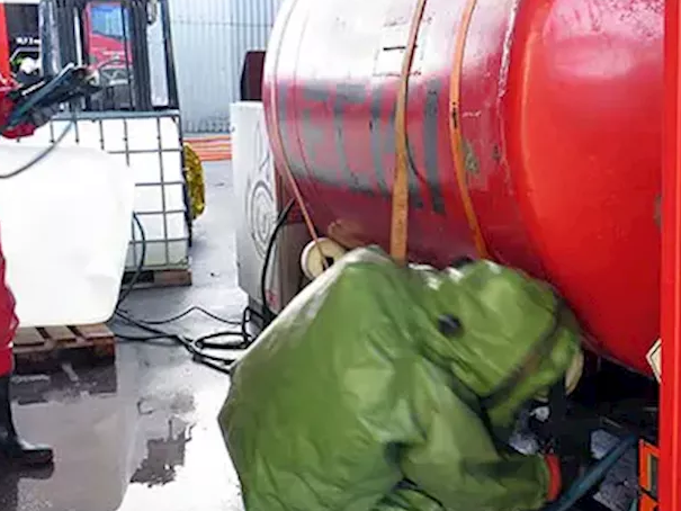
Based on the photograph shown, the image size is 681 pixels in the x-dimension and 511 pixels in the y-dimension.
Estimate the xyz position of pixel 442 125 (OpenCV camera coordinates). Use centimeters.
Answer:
(26, -33, 277)

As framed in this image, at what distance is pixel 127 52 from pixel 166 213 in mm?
1129

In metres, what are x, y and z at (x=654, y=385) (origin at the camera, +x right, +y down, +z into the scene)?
(0.99, 0.41, 3.45)

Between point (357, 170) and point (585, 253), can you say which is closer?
point (585, 253)

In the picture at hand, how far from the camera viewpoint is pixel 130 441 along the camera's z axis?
4.77 m

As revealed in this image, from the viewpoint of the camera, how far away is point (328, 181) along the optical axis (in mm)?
3891

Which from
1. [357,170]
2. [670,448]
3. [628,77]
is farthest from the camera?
[357,170]

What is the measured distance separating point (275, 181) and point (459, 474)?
9.62 feet

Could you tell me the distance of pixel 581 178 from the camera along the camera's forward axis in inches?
95.8

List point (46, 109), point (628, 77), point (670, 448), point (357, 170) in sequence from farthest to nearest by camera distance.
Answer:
point (46, 109) > point (357, 170) > point (628, 77) > point (670, 448)

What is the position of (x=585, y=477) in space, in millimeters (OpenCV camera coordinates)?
(653, 594, 2917)

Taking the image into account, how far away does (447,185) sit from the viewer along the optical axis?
111 inches

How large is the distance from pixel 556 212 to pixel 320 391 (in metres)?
0.67

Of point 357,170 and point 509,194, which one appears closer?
point 509,194

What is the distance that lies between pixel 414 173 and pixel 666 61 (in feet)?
4.11

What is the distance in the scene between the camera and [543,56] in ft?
7.82

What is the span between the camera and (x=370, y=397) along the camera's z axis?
2.49 metres

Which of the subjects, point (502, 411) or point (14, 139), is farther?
point (14, 139)

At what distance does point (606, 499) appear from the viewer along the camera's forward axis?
390 centimetres

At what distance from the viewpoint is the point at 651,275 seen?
254 cm

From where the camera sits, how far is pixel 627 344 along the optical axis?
2.64m

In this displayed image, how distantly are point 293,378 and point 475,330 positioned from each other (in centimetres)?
45

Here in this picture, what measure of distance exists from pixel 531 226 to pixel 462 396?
1.40 feet
